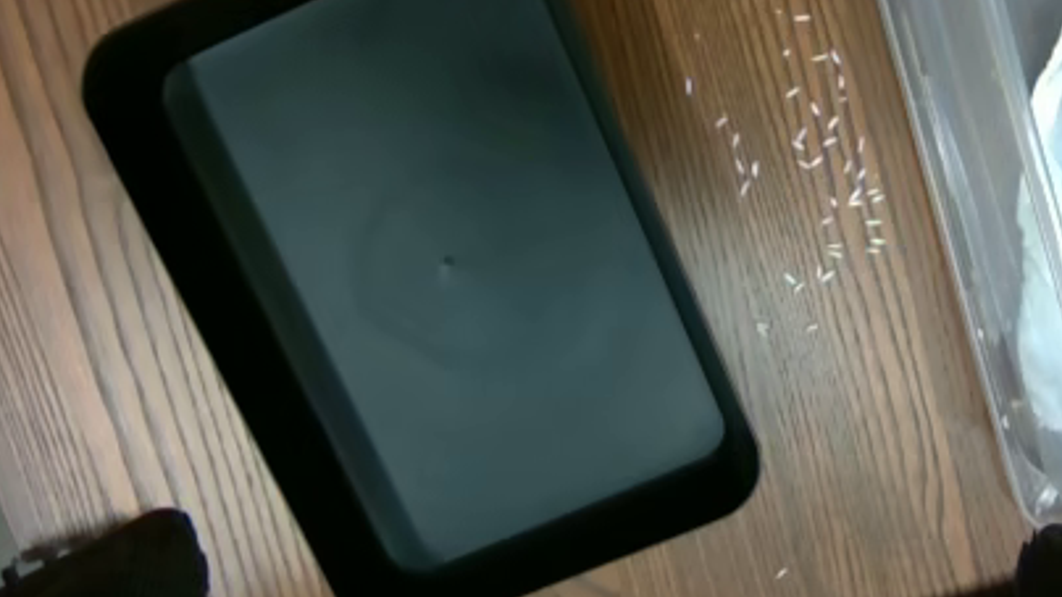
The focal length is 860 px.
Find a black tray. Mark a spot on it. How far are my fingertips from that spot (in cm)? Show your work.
Where the fingertips would meet: pixel (607, 560), depth ≈ 9.5 cm
Black tray: pixel (353, 119), depth ≈ 36.2 cm
Ahead = object depth − fingertip depth = 36.2 − 9.5 = 26.7 cm
Right of the fingertips ≈ -11.0 cm
Down from the fingertips ≈ -9.2 cm
Total distance = √(ahead² + right² + down²) = √(26.7² + (-11.0)² + (-9.2)²) = 30.3 cm
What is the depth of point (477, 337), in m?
0.38
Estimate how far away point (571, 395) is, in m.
0.38
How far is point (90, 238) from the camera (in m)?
0.37
